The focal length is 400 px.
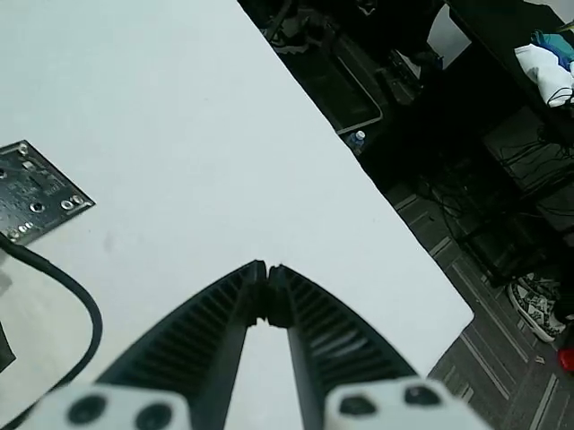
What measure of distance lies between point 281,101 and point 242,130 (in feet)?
0.269

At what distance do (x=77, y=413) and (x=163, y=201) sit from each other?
0.983ft

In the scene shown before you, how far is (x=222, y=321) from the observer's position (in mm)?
105

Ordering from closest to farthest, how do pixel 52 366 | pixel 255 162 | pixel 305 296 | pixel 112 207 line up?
1. pixel 305 296
2. pixel 52 366
3. pixel 112 207
4. pixel 255 162

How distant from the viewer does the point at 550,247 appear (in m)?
1.941

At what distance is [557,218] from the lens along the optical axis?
1957 millimetres

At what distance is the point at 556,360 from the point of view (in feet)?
5.885

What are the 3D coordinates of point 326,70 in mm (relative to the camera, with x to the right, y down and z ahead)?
(155, -710, 1980)

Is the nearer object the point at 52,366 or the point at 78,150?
the point at 52,366

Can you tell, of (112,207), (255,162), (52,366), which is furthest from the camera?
(255,162)

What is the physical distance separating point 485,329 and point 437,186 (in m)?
0.698

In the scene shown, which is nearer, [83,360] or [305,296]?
[305,296]

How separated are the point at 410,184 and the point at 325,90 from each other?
0.596 m

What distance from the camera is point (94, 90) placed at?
0.382 meters

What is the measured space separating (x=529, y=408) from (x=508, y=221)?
0.898 m

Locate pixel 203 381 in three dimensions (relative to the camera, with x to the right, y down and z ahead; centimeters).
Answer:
(-1.9, 3.5, 8.5)

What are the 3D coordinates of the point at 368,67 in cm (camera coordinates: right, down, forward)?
(39.0, -79.1, 216.6)

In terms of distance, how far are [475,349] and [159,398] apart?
1.766 meters

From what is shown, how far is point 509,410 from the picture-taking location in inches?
60.33

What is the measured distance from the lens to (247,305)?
0.119 meters

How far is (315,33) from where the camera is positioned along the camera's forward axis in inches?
80.25

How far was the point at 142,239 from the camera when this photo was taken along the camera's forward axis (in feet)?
1.085
